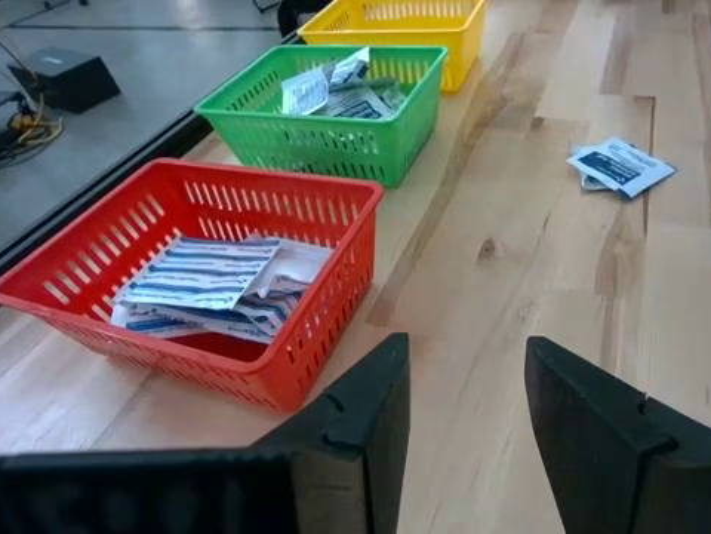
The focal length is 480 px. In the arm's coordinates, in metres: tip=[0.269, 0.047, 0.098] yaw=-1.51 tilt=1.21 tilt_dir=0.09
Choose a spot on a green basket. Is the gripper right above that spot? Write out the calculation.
Green basket: at (366, 149)
Spot straight below the gripper: (479, 528)
Error right in the image ≈ -0.054 m
Error up in the image ≈ 0.210 m
Image right, in the arm's axes = (cos(yaw), sin(yaw)) = (cos(-1.51), sin(-1.51)) = (0.061, -0.998)
Image up, in the arm's axes = (-sin(yaw), cos(yaw)) = (0.998, 0.061)
Move = error right × image right + error up × image up = -0.054 × (0.061, -0.998) + 0.210 × (0.998, 0.061) = (0.206, 0.067) m
New position = tip + move = (0.269, 0.047) + (0.206, 0.067) = (0.475, 0.114) m
Length of the move = √(0.206² + 0.067²) = 0.217 m
Lined up (within 0.02 m)? 0.217 ≥ 0.02, so no
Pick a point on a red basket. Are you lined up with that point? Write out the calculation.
Red basket: at (197, 200)
Spot straight below the gripper: (479, 528)
Error right in the image ≈ -0.153 m
Error up in the image ≈ 0.172 m
Image right, in the arm's axes = (cos(yaw), sin(yaw)) = (cos(-1.51), sin(-1.51)) = (0.061, -0.998)
Image up, in the arm's axes = (-sin(yaw), cos(yaw)) = (0.998, 0.061)
Move = error right × image right + error up × image up = -0.153 × (0.061, -0.998) + 0.172 × (0.998, 0.061) = (0.162, 0.163) m
New position = tip + move = (0.269, 0.047) + (0.162, 0.163) = (0.431, 0.210) m
Length of the move = √(0.162² + 0.163²) = 0.230 m
Lined up (within 0.02 m)? 0.230 ≥ 0.02, so no
